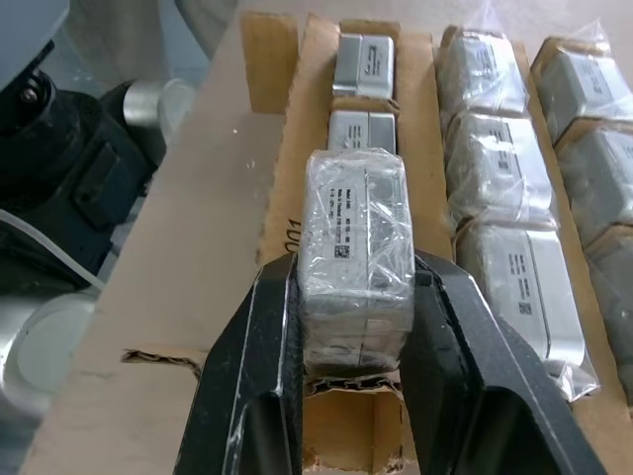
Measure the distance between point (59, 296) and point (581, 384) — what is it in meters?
0.31

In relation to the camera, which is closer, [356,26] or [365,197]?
[365,197]

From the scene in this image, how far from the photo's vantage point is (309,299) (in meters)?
0.07

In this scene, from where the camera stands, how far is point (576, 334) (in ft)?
0.32

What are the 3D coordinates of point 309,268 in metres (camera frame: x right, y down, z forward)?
(0.000, 0.006, 0.076)

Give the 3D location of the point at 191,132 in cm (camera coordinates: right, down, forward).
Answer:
(-6.0, -5.2, 19.4)

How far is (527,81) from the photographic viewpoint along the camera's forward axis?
0.17 metres

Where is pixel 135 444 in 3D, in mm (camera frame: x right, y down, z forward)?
(-53, 63, 117)

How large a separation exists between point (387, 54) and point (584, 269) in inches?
4.31

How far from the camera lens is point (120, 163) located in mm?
301

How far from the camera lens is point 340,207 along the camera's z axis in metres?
0.09

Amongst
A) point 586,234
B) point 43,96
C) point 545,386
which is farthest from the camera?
point 43,96

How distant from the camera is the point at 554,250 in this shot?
110mm

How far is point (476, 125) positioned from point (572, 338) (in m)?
0.08

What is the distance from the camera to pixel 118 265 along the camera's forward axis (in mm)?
154

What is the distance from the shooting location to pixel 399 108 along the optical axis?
0.506 feet

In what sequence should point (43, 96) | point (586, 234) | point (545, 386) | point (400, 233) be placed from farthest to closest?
point (43, 96) → point (586, 234) → point (400, 233) → point (545, 386)

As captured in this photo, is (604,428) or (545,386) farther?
(604,428)

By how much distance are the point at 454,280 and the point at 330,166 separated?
4.0 cm

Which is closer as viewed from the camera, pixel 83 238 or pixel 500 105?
pixel 500 105

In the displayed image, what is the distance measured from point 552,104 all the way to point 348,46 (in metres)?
0.09

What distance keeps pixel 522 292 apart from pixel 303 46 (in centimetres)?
13.2

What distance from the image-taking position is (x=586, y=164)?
137mm
